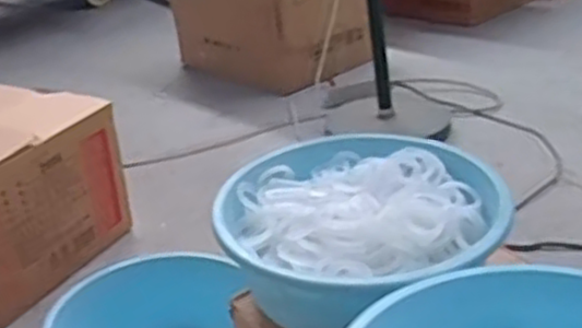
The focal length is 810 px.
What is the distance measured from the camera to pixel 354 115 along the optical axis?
2.096 m

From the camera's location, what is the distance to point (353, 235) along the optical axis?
94.3 cm

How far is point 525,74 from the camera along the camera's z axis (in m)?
2.167

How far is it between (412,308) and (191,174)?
3.819 feet

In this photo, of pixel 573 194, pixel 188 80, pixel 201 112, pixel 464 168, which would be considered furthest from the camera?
pixel 188 80

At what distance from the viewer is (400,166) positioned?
108.5cm

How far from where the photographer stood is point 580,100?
81.11 inches

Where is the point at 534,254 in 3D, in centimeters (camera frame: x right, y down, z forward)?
(46.2, 17.1, 157.1)

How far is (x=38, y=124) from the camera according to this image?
1460 millimetres

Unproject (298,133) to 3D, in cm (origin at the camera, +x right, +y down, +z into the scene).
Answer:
(1.9, -7.9, 212.0)

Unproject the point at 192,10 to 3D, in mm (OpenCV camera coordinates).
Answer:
(-307, -478, 2495)

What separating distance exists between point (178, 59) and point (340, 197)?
1782 millimetres

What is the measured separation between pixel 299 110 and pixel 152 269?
0.976 m

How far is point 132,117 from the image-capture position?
7.617 ft

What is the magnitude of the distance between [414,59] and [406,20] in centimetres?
40.0

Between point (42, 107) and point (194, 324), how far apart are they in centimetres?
52.0

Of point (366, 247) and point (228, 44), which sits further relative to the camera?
point (228, 44)

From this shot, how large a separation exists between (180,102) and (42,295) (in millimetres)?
992

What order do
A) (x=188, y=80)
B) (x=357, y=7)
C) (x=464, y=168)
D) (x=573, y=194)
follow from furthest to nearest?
(x=188, y=80) > (x=357, y=7) > (x=573, y=194) > (x=464, y=168)

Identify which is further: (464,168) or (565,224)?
(565,224)

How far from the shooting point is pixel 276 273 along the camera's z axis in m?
0.910

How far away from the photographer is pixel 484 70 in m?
2.244

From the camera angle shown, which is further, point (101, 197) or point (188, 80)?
point (188, 80)
